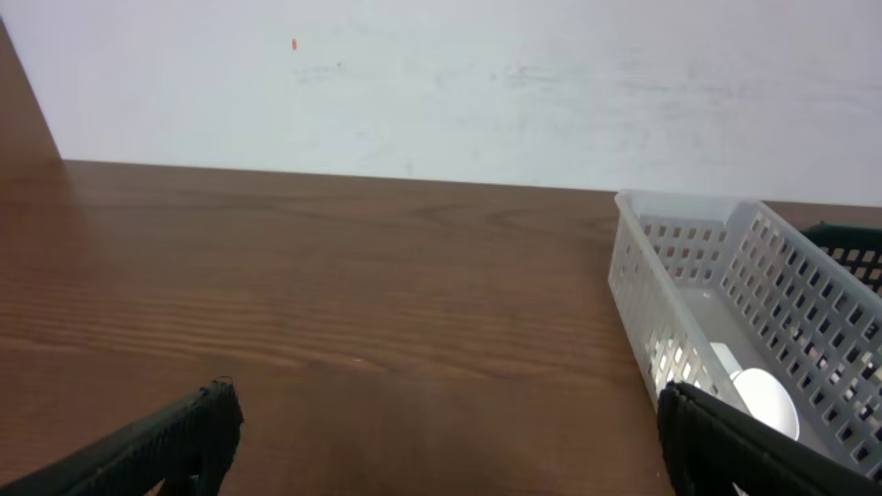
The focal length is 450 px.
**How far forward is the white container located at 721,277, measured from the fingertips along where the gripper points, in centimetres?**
28.7 cm

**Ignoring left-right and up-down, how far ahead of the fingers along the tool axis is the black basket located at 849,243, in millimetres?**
253 mm

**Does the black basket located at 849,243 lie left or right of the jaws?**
right

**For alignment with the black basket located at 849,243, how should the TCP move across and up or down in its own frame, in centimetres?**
right 32.7 cm / down 8.0 cm

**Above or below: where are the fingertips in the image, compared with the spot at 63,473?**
above

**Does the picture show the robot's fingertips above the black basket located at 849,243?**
no

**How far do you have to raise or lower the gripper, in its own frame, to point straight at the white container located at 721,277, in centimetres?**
down 13.2 cm

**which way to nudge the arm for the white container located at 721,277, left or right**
right

